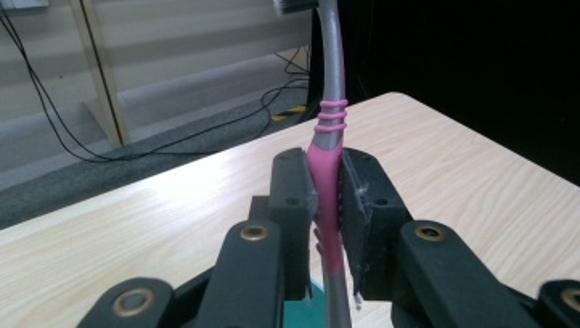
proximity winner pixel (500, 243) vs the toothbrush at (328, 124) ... The toothbrush at (328, 124)
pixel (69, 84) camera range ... 1262 millimetres
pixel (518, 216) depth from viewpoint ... 394 millimetres
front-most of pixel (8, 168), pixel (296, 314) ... Pixel (296, 314)
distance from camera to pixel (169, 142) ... 1627 millimetres
